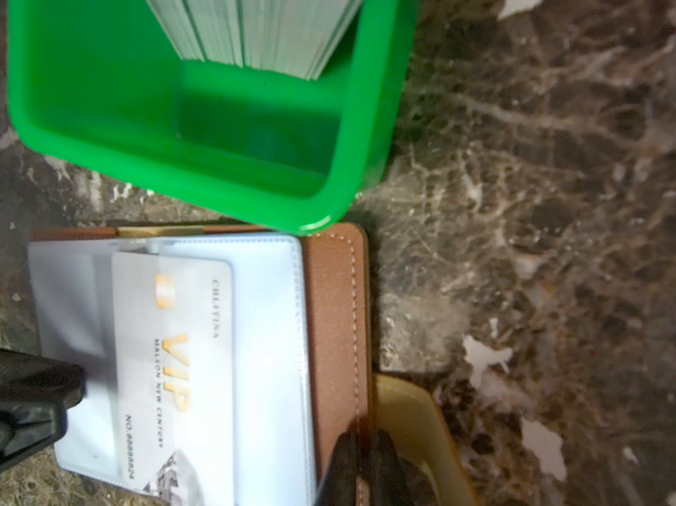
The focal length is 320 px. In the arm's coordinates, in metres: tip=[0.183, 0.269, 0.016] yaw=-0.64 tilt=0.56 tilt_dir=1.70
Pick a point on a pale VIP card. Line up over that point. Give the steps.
Pale VIP card: at (172, 294)
Where the gripper would land: (364, 439)
Offset right in the image ≈ -0.066 m
Offset up in the image ≈ 0.040 m
Image right, in the arm's axes = (cos(yaw), sin(yaw)) = (cos(-0.64), sin(-0.64)) = (0.802, -0.597)
Image up, in the arm's axes = (-sin(yaw), cos(yaw)) = (0.597, 0.802)
Move = offset right × image right + offset up × image up = -0.066 × (0.802, -0.597) + 0.040 × (0.597, 0.802) = (-0.029, 0.071) m
New position = tip + move = (0.183, 0.269) + (-0.029, 0.071) = (0.154, 0.340) m
Distance to move = √((-0.029)² + 0.071²) = 0.077 m
Lined up before moving (within 0.02 m)? 0.077 ≥ 0.02, so no
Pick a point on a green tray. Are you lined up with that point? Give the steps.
Green tray: at (263, 146)
Where the gripper would land: (364, 439)
Offset right in the image ≈ -0.032 m
Offset up in the image ≈ 0.085 m
Image right, in the arm's axes = (cos(yaw), sin(yaw)) = (cos(-0.64), sin(-0.64)) = (0.802, -0.597)
Image up, in the arm's axes = (-sin(yaw), cos(yaw)) = (0.597, 0.802)
Move = offset right × image right + offset up × image up = -0.032 × (0.802, -0.597) + 0.085 × (0.597, 0.802) = (0.025, 0.087) m
New position = tip + move = (0.183, 0.269) + (0.025, 0.087) = (0.208, 0.356) m
Distance to move = √(0.025² + 0.087²) = 0.091 m
Lined up (within 0.02 m)? 0.091 ≥ 0.02, so no
